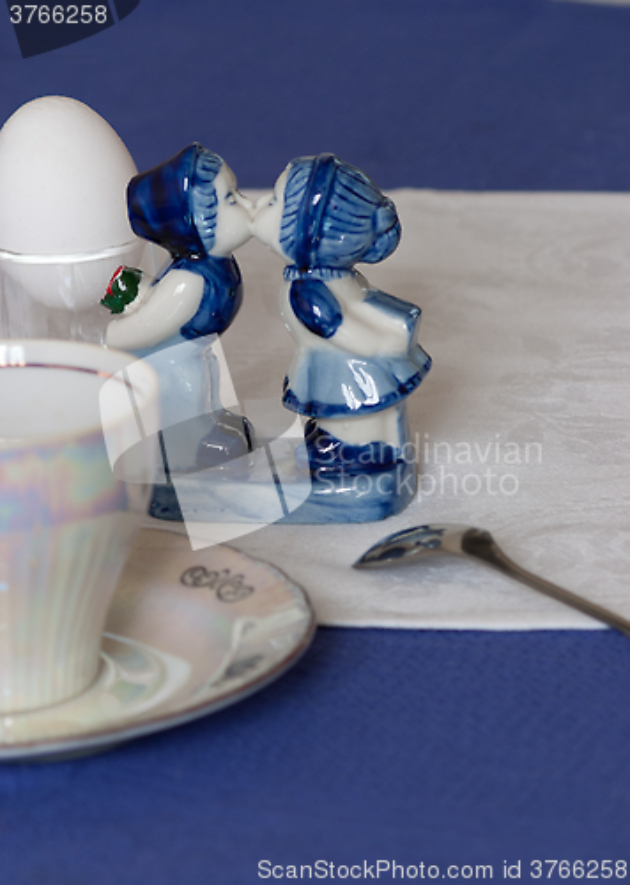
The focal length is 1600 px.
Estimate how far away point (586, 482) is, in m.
0.498
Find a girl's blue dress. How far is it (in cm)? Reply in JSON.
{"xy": [345, 369], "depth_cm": 47.3}
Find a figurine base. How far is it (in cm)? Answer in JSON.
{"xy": [284, 491], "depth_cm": 47.6}
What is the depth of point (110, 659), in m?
0.389
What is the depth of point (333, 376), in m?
0.475
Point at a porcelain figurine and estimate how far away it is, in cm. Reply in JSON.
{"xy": [184, 303], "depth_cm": 48.0}
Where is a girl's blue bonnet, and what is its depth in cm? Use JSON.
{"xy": [335, 215], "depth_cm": 45.5}
